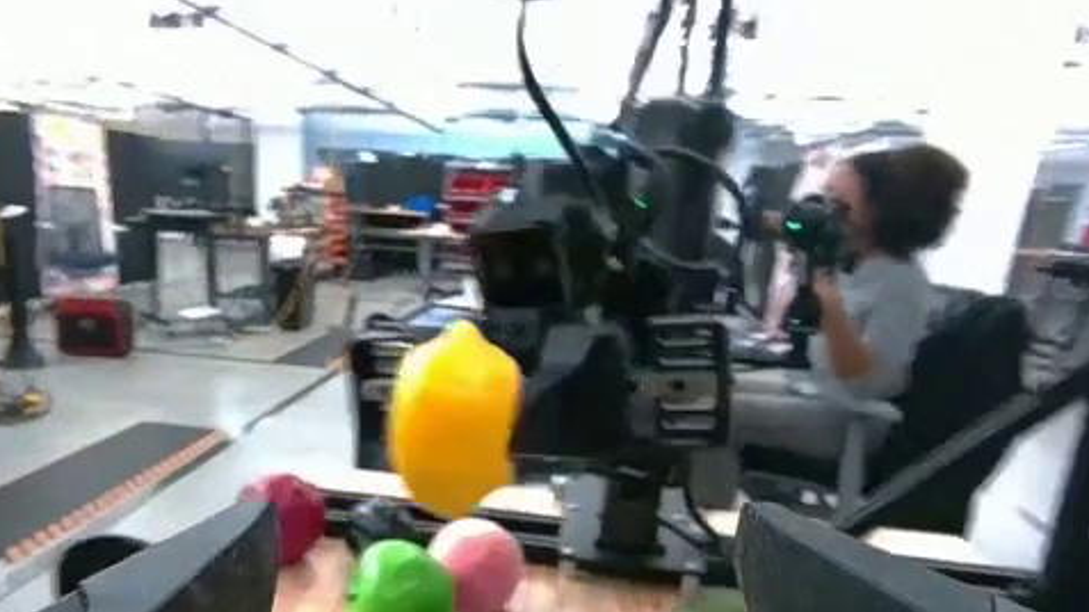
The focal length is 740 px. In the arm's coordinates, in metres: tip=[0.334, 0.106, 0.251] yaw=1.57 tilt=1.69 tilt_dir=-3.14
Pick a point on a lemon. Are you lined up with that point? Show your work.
Lemon: at (457, 419)
Going straight down, the gripper lands: below the picture
Offset right in the picture: about -0.010 m
Offset up in the picture: about 0.108 m
Picture right, in the arm's axes = (cos(yaw), sin(yaw)) = (cos(1.57), sin(1.57)) = (0.001, 1.000)
Picture up, in the arm's axes = (-sin(yaw), cos(yaw)) = (-1.000, 0.001)
Move = offset right * picture right + offset up * picture up = -0.010 * (0.001, 1.000) + 0.108 * (-1.000, 0.001) = (-0.108, -0.010) m
Target = tip + move = (0.334, 0.106) + (-0.108, -0.010) = (0.226, 0.096) m
Distance to move = sqrt((-0.108)^2 + (-0.010)^2) = 0.108 m
Lined up (within 0.02 m)? 0.108 >= 0.02, so no
